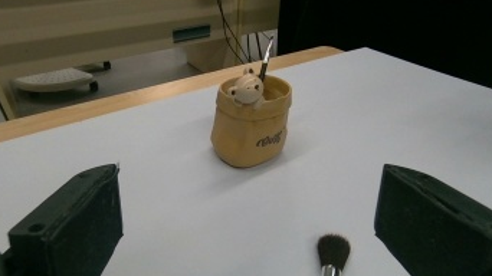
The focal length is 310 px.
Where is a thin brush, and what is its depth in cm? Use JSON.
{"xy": [333, 245], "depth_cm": 24.4}
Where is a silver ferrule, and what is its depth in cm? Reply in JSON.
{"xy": [331, 273], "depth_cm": 22.7}
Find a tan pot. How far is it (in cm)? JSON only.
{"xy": [251, 130], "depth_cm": 31.0}
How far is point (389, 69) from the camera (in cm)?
57.2
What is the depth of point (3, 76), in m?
1.252
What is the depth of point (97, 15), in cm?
130.1
